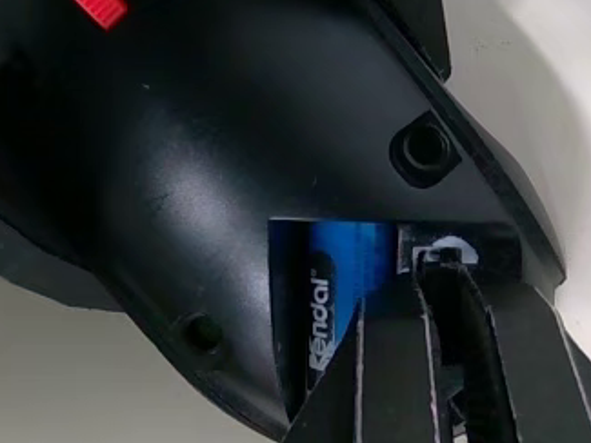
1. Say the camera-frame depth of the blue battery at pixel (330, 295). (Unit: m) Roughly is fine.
0.11 m
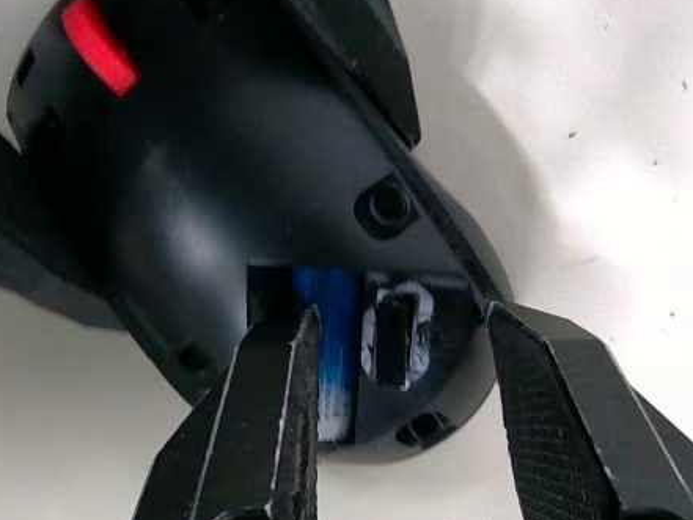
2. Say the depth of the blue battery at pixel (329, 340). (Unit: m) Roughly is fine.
0.10 m
